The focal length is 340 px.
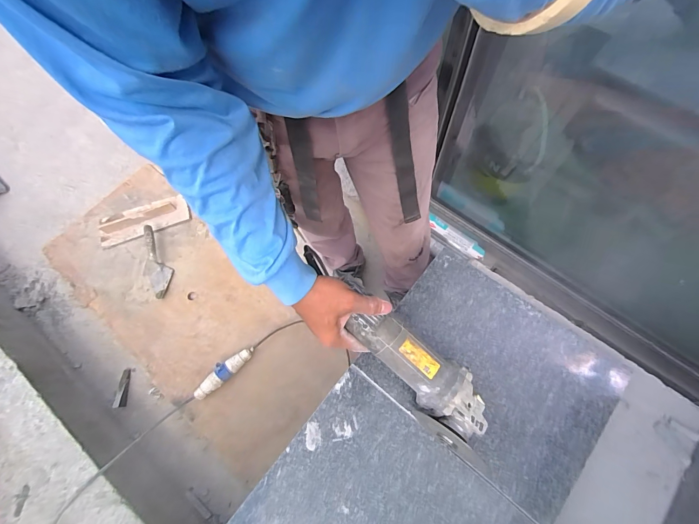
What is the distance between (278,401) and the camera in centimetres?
107.5

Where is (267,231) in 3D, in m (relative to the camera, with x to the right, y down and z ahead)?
(-0.087, -0.032, 0.361)

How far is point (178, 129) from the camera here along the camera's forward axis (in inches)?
11.66

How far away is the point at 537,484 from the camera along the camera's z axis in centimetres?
45.4

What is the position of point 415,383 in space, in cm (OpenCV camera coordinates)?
(8.3, 15.4, 42.7)

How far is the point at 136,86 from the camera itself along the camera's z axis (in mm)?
256

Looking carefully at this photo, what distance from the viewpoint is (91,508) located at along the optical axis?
0.85m

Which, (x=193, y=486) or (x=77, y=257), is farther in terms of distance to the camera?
(x=77, y=257)

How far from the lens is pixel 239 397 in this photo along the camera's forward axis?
1070 millimetres

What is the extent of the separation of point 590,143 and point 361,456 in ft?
2.82

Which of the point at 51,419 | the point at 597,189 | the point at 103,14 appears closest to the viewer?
the point at 103,14

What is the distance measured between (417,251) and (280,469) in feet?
1.48

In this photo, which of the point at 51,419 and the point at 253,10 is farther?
the point at 51,419

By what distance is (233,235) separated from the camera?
1.166 feet

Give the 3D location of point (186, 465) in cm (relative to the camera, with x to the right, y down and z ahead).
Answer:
(-50.8, 63.3, 105.4)

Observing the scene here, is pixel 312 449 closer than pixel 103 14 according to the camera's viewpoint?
No

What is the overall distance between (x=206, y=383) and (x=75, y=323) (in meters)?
0.60

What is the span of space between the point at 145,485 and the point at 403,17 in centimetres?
121.1

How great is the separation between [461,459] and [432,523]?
3.48 inches

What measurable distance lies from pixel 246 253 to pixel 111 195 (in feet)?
4.53

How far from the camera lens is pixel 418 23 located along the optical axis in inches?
10.62

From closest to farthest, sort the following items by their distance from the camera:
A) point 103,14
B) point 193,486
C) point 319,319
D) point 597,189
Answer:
point 103,14, point 319,319, point 597,189, point 193,486

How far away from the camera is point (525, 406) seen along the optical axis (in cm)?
48.8
